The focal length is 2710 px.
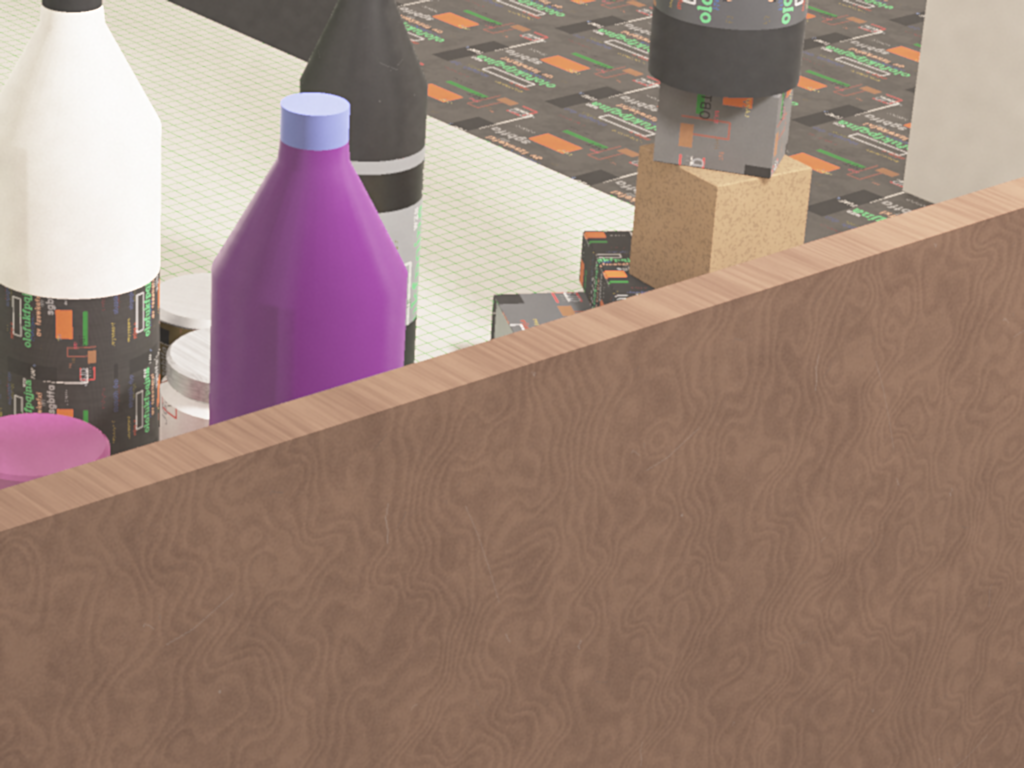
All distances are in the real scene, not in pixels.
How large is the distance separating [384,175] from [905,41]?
3681mm

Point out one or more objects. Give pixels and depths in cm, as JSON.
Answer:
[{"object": "box", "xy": [722, 131], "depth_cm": 155.2}]

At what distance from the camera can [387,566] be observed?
80.4 centimetres

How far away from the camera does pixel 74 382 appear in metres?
1.383

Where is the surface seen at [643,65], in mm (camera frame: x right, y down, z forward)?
(238, -576, 4909)

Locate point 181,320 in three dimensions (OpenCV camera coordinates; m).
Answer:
(-0.178, -0.034, 1.463)

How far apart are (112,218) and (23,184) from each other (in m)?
0.047

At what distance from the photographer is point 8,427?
131.5 centimetres

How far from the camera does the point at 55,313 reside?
53.80 inches

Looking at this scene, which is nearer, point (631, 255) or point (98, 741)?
point (98, 741)

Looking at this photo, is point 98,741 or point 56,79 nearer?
point 98,741

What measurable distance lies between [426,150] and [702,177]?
532mm

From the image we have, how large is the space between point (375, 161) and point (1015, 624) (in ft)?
2.075

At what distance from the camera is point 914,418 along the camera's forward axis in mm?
963

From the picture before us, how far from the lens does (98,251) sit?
1.357 metres

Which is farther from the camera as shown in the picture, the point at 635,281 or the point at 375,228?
the point at 635,281

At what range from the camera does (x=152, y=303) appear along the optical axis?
139.8 cm

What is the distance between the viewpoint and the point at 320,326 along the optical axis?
1179mm
